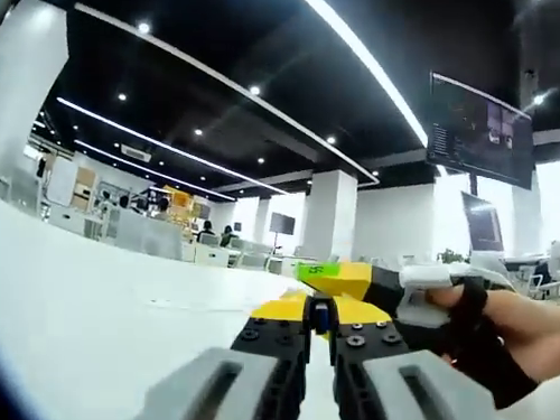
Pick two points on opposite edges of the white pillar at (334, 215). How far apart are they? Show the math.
Actual span: about 92.7 cm
Opposite edges: (308, 212), (354, 218)
Apparent span = sqrt((354 - 308)^2 + (218 - 212)^2) = 46 px
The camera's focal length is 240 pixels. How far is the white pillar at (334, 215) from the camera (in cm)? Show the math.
Depth = focal length * actual span / apparent span = 240 * 92.7 / 46 = 483.7 cm
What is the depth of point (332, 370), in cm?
21.4
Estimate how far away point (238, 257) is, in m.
2.531
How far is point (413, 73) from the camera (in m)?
2.398
